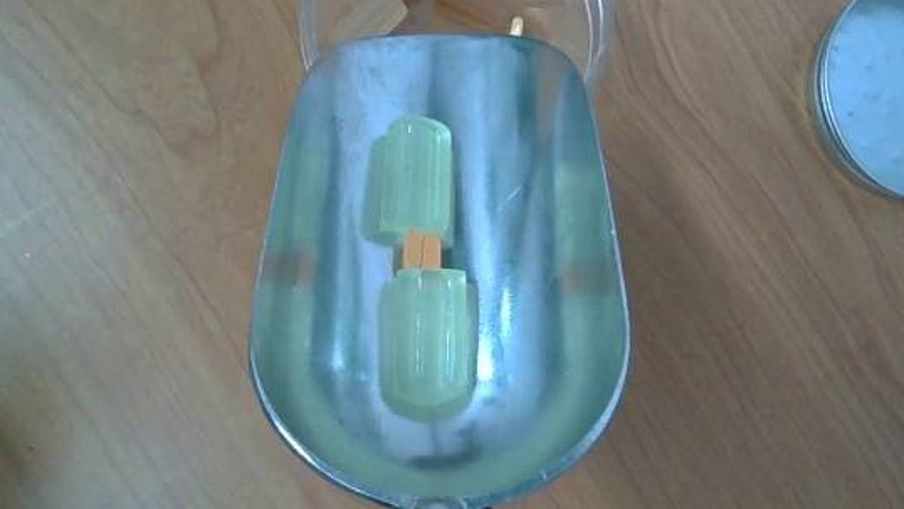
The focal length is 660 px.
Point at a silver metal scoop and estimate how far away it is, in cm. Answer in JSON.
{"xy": [531, 241], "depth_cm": 11.7}
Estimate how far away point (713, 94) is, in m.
0.24
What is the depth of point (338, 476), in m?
0.09
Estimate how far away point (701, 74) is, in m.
0.24
